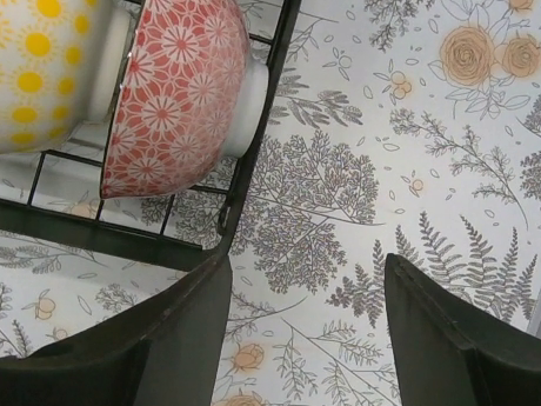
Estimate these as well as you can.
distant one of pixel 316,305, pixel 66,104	pixel 316,305
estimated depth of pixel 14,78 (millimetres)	172
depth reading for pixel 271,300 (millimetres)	304
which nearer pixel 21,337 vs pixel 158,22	pixel 158,22
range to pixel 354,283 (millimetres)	309
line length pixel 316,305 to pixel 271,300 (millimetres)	31
